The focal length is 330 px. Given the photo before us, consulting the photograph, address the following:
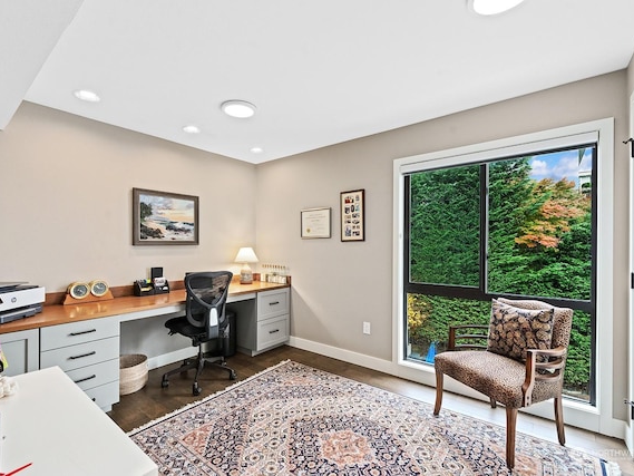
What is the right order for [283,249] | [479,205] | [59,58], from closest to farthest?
1. [59,58]
2. [479,205]
3. [283,249]

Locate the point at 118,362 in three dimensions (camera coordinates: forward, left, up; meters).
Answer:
(2.36, 1.47, -0.93)

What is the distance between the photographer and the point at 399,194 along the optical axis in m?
3.12

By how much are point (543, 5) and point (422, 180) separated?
5.36ft

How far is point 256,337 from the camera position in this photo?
3543mm

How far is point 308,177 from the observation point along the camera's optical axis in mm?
3810

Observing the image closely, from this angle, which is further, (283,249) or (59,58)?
(283,249)

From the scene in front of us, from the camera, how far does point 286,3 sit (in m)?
1.49

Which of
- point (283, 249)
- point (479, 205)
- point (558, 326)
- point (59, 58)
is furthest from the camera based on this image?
point (283, 249)

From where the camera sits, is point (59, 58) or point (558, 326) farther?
point (558, 326)

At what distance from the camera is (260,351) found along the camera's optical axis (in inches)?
143

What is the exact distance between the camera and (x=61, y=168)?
2589 millimetres

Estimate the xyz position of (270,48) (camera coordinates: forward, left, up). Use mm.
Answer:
(1822, 265, 1057)

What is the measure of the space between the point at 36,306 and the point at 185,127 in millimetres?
1834

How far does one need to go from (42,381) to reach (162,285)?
1.91 meters

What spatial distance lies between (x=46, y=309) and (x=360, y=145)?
3081 mm

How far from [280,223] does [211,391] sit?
80.2 inches

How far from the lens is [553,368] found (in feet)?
6.64

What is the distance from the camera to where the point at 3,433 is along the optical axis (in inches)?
36.5

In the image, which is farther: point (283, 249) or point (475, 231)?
point (283, 249)

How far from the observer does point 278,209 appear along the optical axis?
13.4ft

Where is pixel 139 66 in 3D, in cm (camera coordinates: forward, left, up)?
(195, 108, 105)

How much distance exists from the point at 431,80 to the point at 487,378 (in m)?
1.90
